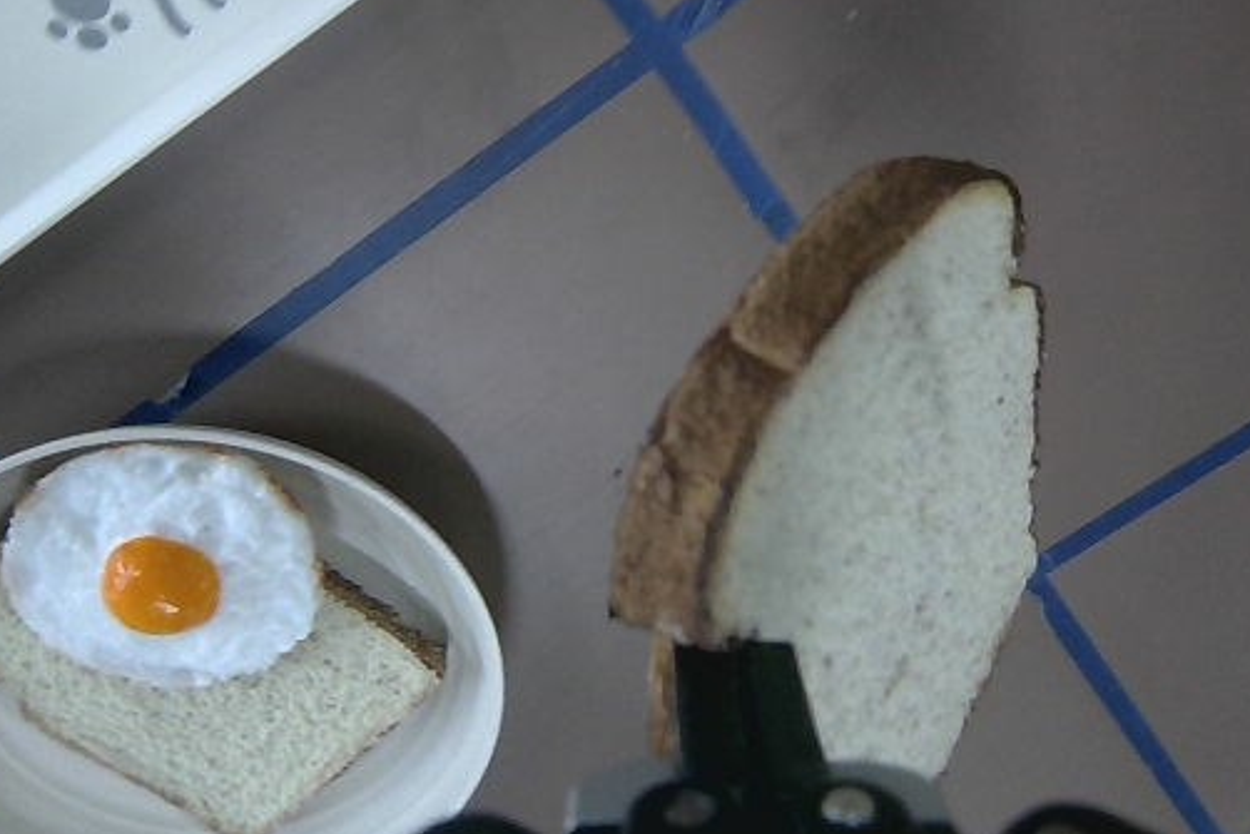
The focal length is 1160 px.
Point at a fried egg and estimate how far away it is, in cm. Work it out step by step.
Location: (158, 561)
Edges: (3, 542), (316, 584)
Apparent size = √((316 − 3)² + (584 − 542)²) = 316 px
Physical size ≈ 9.2 cm
Depth = focal length × physical size / apparent size = 1160 × 9.2 / 316 = 33.8 cm
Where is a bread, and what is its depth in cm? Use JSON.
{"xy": [827, 494], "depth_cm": 16.4}
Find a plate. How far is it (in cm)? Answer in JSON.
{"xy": [53, 817], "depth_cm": 39.9}
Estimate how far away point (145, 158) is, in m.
0.325
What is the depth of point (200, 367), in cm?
35.2
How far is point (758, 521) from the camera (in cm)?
15.4
